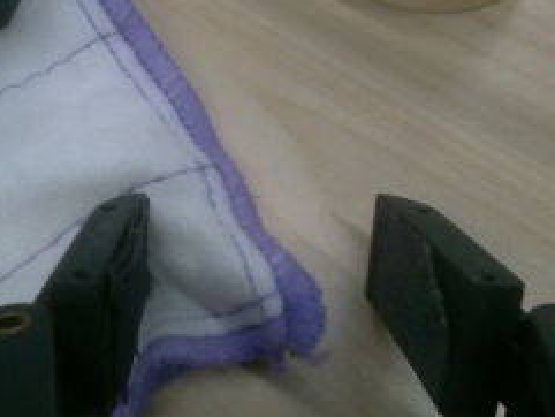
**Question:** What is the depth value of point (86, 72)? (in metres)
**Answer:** 0.123 m.

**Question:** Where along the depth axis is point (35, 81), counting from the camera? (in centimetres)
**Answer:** 12.1 cm.

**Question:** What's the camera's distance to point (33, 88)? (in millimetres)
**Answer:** 121 mm.

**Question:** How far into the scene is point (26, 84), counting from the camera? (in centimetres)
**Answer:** 12.1 cm.

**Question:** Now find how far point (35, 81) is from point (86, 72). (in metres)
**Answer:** 0.013 m.

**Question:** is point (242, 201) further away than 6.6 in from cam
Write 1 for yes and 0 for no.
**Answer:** 0

